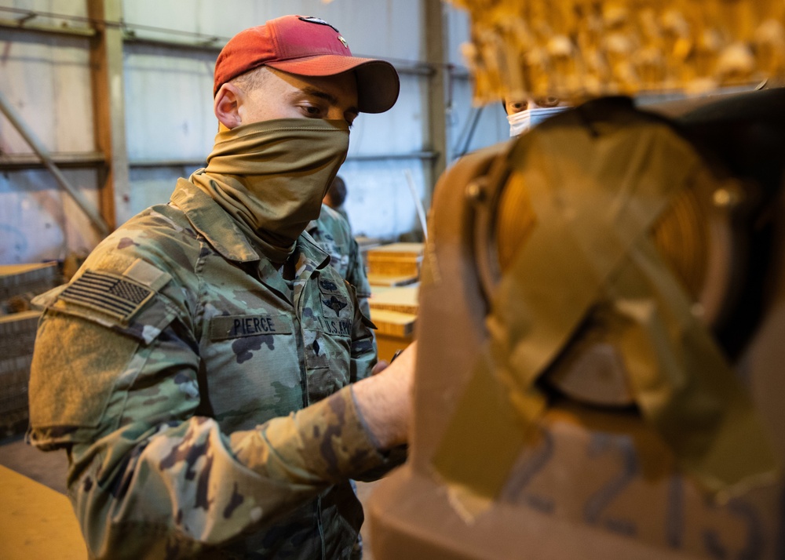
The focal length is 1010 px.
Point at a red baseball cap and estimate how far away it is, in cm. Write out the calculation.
Pixel: (307, 58)
Edges: (230, 41), (398, 80)
Size in the image = √((398 − 230)² + (80 − 41)²) = 172 px
Physical size ≈ 28.5 cm
Depth = focal length × physical size / size in the image = 1010 × 28.5 / 172 = 167.4 cm
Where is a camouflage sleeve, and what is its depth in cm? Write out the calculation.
Pixel: (171, 445)
Edges: (33, 401), (381, 464)
Size in the image = √((381 − 33)² + (464 − 401)²) = 354 px
Physical size ≈ 45.0 cm
Depth = focal length × physical size / size in the image = 1010 × 45.0 / 354 = 128.4 cm
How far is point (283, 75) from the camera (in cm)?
163.1
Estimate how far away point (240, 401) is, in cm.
148.1
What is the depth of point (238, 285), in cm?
152.9
